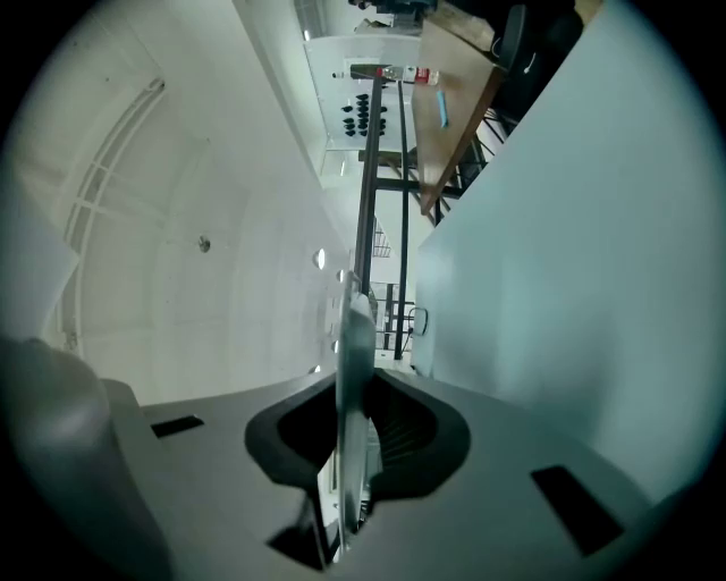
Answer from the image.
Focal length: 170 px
the point at x=224, y=293 depth estimate: 255cm
the point at x=268, y=253 depth estimate: 359cm
the point at x=285, y=137 depth estimate: 183cm
the point at x=229, y=377 depth estimate: 254cm
